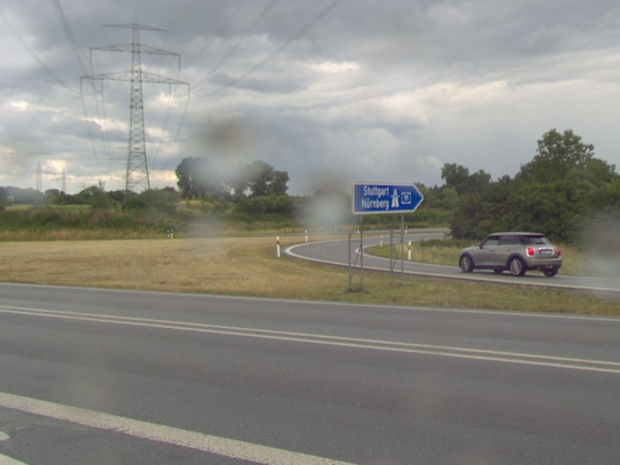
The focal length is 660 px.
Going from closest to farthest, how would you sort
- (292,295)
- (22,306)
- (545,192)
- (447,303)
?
(447,303) < (22,306) < (292,295) < (545,192)

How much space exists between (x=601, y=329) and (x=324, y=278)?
1304cm

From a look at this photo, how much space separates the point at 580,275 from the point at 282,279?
9.71 m

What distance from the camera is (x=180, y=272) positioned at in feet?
84.4

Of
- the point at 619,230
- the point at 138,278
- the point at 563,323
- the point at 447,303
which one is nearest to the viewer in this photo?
the point at 563,323

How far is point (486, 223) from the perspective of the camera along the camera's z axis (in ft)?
219

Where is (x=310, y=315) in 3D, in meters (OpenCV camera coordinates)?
(0.03, 1.37, 11.30)

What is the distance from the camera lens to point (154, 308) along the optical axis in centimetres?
1307

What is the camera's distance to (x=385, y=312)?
1161 centimetres

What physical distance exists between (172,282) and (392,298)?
927 centimetres

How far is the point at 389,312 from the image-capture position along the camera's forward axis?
11.6m

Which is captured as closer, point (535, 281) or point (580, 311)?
point (580, 311)

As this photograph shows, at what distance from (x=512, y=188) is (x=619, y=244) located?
31.0 metres

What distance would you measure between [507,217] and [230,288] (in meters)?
51.9

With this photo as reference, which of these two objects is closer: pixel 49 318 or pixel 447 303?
pixel 49 318

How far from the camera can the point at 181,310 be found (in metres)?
12.5

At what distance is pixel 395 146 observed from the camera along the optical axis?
16.5 m

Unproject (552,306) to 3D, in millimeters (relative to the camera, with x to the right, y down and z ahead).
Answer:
(4633, 1373, 12177)

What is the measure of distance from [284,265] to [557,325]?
19860 millimetres

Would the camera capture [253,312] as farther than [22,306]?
No

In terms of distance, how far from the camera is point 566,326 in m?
9.34

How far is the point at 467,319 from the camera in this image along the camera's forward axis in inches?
413

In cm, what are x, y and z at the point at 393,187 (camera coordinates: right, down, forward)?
(215, -111, 1681)
